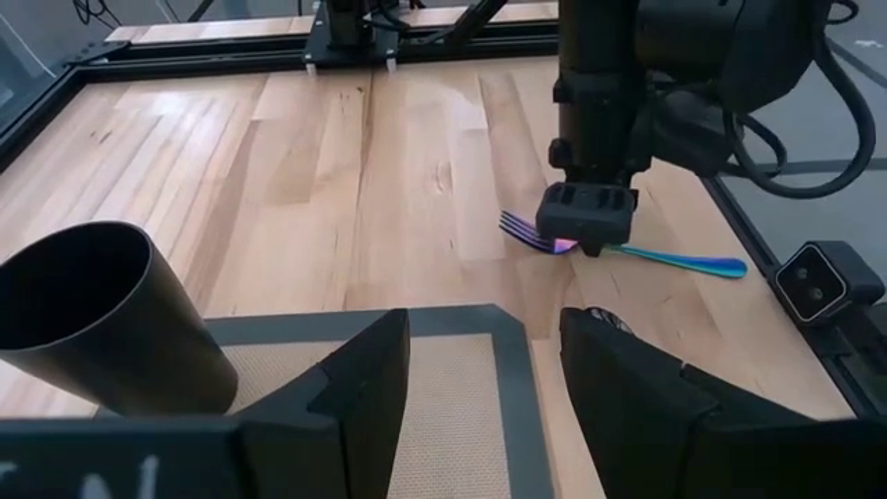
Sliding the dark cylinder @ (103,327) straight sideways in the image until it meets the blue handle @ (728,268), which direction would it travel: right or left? right
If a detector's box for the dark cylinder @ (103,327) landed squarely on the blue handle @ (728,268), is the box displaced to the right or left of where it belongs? right
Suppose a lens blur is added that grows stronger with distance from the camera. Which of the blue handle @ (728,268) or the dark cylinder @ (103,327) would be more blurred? the blue handle
